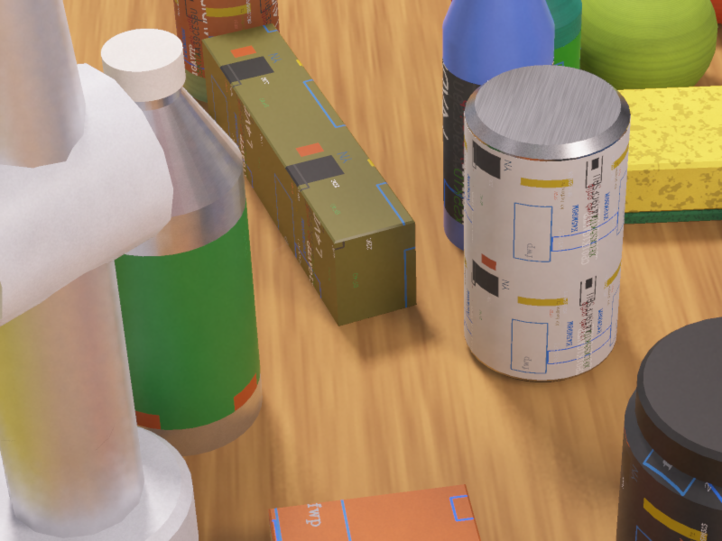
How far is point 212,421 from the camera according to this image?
2.592ft

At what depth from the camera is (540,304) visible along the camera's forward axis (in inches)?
31.28

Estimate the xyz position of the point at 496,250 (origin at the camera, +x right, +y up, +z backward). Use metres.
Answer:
(0.055, 0.008, -0.787)

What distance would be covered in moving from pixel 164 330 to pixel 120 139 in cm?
13.7

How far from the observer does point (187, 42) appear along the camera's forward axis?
99.0cm

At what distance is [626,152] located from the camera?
77.5 centimetres

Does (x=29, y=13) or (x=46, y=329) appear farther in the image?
(x=46, y=329)

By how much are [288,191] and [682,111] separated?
19.5 cm

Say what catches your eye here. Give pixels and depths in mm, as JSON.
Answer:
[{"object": "can", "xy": [543, 221], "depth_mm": 769}, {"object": "bottle", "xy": [188, 265], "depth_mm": 739}]

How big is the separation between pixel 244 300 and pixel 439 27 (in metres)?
0.332

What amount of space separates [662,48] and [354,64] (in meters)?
0.172

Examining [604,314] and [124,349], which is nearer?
[124,349]

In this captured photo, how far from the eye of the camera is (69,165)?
2.046 ft

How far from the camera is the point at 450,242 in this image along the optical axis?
0.905m

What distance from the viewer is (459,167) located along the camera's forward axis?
0.873 metres

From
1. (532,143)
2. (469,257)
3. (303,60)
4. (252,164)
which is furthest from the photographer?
(303,60)

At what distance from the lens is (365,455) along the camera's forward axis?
794 millimetres

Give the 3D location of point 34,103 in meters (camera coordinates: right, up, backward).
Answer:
(-0.102, 0.052, -0.608)
